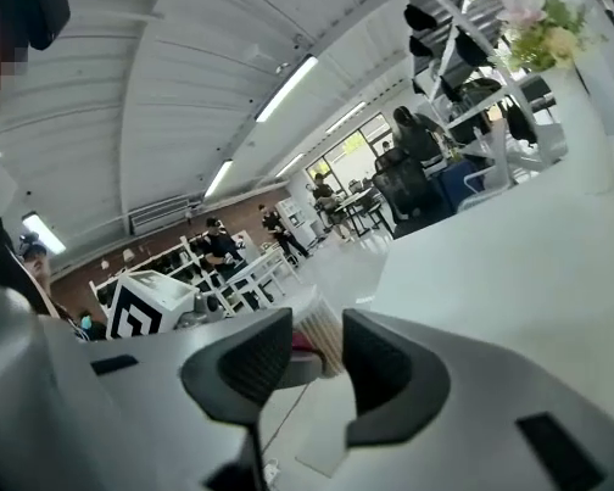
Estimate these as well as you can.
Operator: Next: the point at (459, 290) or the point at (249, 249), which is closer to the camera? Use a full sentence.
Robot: In the comparison between the point at (459, 290) and the point at (249, 249), the closer to the camera is the point at (459, 290).
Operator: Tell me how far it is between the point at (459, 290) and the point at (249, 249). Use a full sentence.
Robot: A string stretched from the point at (459, 290) to the point at (249, 249) would measure 4.17 meters.
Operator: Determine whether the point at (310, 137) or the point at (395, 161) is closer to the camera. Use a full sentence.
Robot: Between the point at (395, 161) and the point at (310, 137), the nearer to the camera turns out to be the point at (395, 161).
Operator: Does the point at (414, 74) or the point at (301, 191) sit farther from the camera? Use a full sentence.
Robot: Between the point at (414, 74) and the point at (301, 191), the object deeper in the scene is the point at (301, 191).
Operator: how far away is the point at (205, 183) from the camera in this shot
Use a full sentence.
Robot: The estimated depth of the point at (205, 183) from the camera is 3.73 meters.
